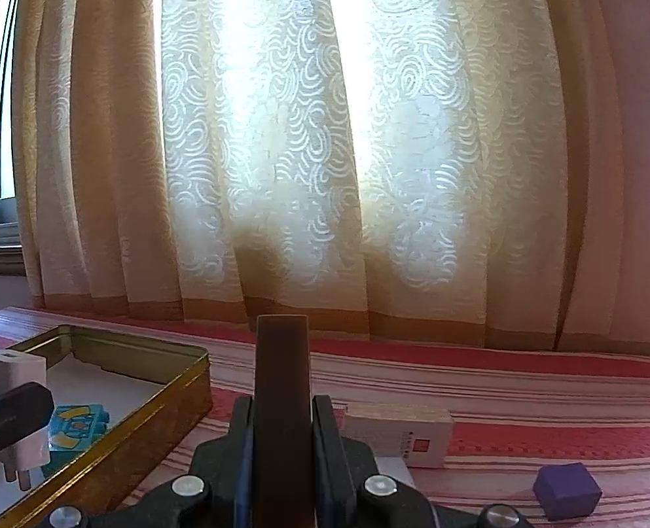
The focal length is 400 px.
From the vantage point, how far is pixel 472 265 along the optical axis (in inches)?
18.27

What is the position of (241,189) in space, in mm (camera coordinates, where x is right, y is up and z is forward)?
(-113, 104, 540)

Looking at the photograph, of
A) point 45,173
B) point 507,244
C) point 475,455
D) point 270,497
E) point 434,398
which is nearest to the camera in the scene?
point 270,497

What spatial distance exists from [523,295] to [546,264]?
0.050 m

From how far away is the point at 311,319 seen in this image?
51.6 centimetres

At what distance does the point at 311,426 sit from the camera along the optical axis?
102 millimetres

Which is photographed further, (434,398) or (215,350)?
(215,350)

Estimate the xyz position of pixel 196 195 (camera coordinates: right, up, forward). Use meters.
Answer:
(-0.158, 0.087, 0.480)

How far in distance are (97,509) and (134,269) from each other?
406 mm

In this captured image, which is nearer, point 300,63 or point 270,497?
point 270,497

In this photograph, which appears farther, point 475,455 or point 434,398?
point 434,398

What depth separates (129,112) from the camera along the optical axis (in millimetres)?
470

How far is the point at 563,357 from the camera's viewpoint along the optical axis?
45.0 cm

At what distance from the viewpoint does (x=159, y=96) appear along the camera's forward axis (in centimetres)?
48.3

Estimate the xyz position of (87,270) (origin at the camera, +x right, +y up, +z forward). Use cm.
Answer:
(-36.3, -0.3, 54.2)

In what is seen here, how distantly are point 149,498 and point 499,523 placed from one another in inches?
2.81

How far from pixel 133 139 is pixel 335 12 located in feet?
1.016

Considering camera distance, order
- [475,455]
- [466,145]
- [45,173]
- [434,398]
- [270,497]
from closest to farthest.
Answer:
[270,497] → [475,455] → [434,398] → [466,145] → [45,173]

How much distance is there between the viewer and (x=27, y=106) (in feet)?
1.698

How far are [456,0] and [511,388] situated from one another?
1.596 ft

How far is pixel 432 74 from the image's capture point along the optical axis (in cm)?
41.6

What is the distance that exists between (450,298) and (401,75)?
27.3cm

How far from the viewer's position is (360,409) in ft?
0.882
